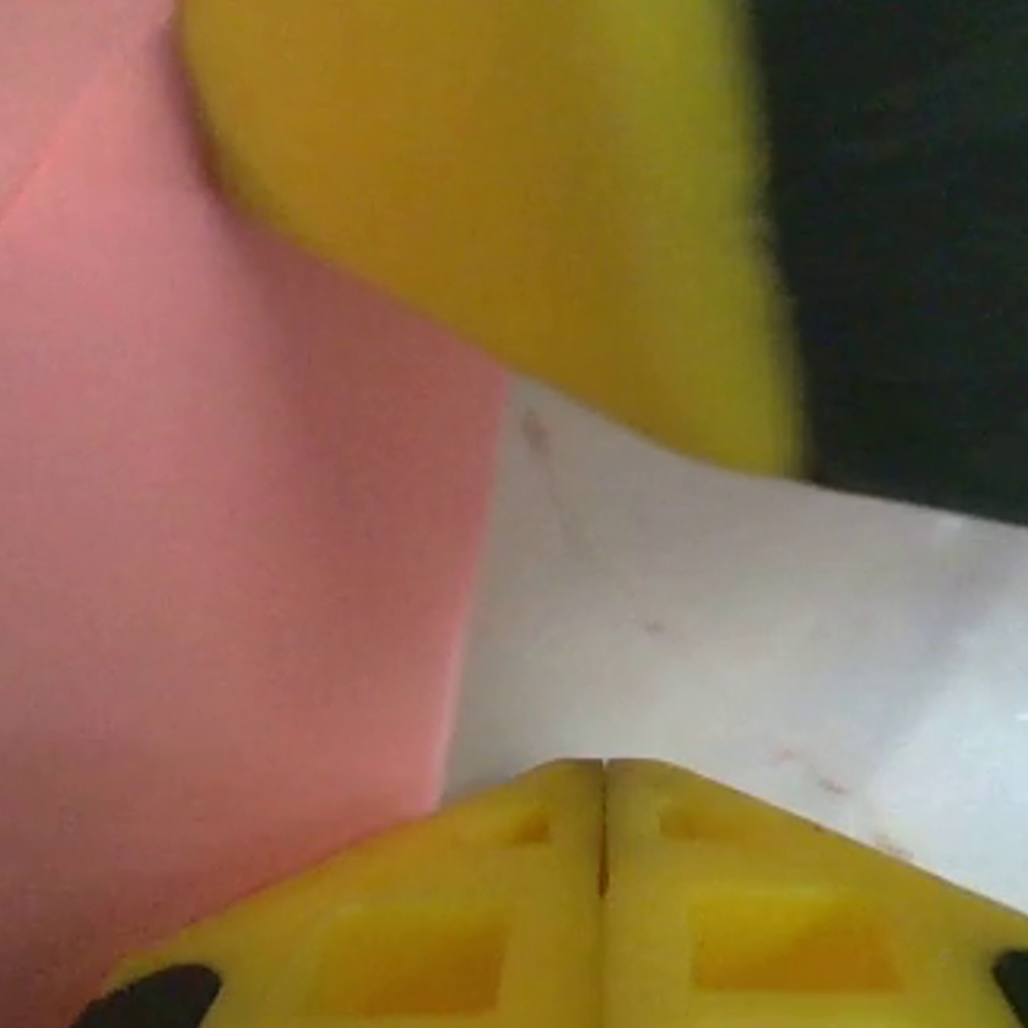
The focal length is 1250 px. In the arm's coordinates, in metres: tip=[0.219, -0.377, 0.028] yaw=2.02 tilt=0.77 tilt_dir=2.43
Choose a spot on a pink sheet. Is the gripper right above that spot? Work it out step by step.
Pink sheet: pixel (23, 521)
Spot straight below the gripper: (531, 784)
Offset right in the picture ≈ -0.037 m
Offset up in the picture ≈ 0.029 m
Picture right, in the arm's axes = (cos(yaw), sin(yaw)) = (cos(2.02), sin(2.02)) = (-0.434, 0.901)
Picture up, in the arm's axes = (-sin(yaw), cos(yaw)) = (-0.901, -0.434)
Move = offset right * picture right + offset up * picture up = -0.037 * (-0.434, 0.901) + 0.029 * (-0.901, -0.434) = (-0.010, -0.046) m
Target = tip + move = (0.219, -0.377) + (-0.010, -0.046) = (0.209, -0.423) m
Distance to move = sqrt((-0.010)^2 + (-0.046)^2) = 0.047 m
Lined up (within 0.02 m)? 0.047 >= 0.02, so no
